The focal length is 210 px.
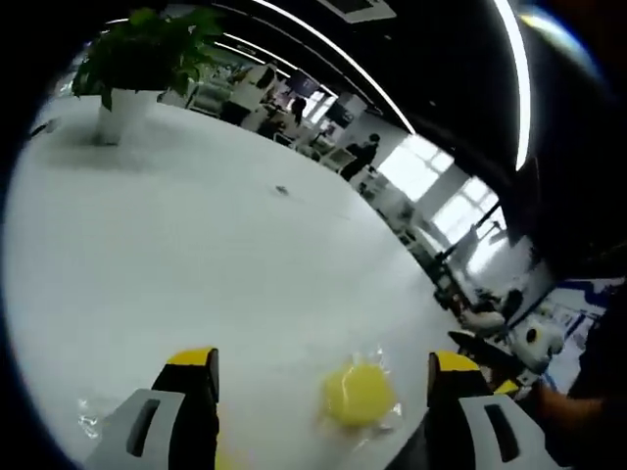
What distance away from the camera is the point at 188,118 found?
50.6cm

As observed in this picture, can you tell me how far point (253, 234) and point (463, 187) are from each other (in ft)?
16.961

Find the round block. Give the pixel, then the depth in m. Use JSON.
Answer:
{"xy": [357, 395], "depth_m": 0.178}

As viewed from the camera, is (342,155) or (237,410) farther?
(342,155)

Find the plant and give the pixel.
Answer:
(147, 54)

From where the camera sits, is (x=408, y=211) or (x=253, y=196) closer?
(x=253, y=196)

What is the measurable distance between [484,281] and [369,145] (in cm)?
359.1

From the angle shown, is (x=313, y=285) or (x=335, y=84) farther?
(x=335, y=84)

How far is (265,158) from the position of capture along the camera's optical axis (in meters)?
0.641

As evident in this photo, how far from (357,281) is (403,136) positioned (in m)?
6.017

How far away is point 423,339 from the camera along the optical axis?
0.434m

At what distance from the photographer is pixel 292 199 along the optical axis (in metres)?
0.523

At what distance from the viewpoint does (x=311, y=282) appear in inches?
13.04

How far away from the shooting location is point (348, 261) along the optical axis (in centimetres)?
46.8

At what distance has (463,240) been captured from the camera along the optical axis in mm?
866

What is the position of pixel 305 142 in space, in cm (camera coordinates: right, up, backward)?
(-32.9, 196.5, -320.1)

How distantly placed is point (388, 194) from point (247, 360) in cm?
509.6

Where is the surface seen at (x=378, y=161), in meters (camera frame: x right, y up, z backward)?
(1.534, 2.675, -5.278)

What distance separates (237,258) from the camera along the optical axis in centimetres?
26.5
